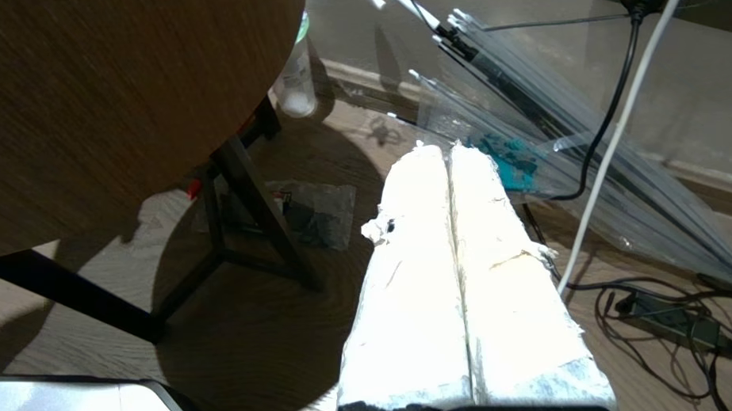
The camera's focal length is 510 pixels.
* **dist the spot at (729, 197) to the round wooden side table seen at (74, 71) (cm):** 80.1
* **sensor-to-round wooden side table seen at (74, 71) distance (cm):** 22.1
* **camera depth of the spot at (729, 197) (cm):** 69.5
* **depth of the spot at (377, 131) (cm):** 85.0
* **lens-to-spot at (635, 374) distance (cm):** 65.8
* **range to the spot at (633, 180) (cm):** 56.9
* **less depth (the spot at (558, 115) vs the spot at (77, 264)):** spot at (558, 115)
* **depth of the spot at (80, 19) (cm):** 20.7
